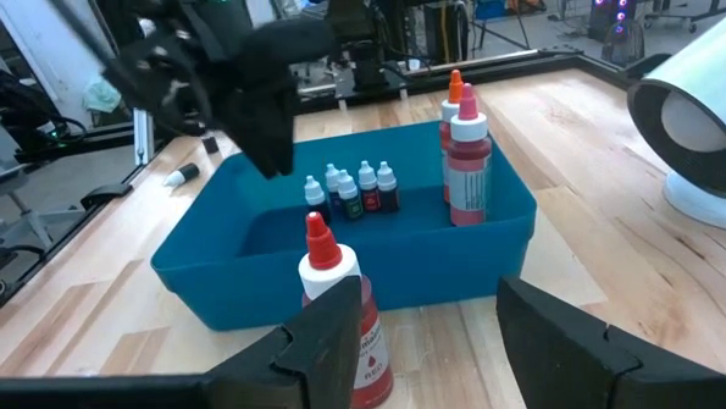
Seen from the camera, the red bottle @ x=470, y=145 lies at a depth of 0.30 meters.
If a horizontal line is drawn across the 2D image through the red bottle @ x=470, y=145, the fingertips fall below it.
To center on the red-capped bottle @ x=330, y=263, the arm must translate left.
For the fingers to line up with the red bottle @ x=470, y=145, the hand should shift 0.05 meters to the right.
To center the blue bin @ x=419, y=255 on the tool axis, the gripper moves 0.01 meters to the right and 0.05 meters down.
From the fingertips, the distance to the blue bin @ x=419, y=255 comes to 0.14 meters.
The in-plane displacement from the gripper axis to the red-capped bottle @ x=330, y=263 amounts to 0.04 meters to the left and 0.02 meters down.
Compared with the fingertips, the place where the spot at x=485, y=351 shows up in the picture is lower.
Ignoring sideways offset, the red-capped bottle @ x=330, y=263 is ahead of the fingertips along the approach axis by 0.06 meters.
